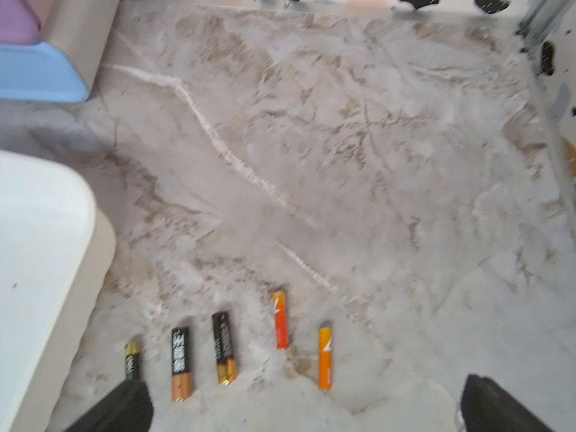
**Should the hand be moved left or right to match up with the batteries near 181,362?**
Left.

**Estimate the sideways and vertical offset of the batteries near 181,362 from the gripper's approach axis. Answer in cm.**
Left by 9.9 cm, down by 12.9 cm.

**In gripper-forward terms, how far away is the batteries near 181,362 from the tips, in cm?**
11.7 cm.

